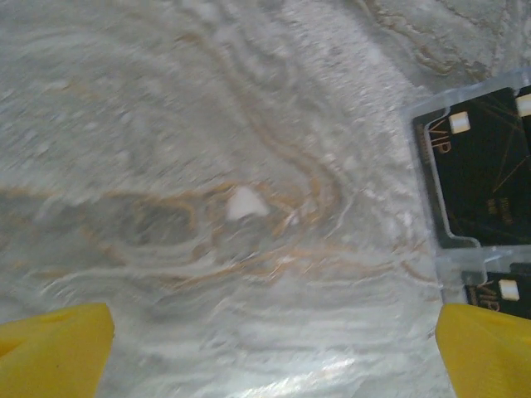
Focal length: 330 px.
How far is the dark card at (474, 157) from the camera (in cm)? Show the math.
Actual size ≈ 8.4 cm
Endpoints: (462, 102), (495, 245)
Size in pixels = sqrt((495 - 462)^2 + (245 - 102)^2) = 147 px
Distance = focal length * actual size / size in pixels = 330 * 8.4 / 147 = 18.9 cm
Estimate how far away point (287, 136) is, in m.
0.182
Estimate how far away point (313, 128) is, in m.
0.188
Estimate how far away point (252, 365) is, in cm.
16.6
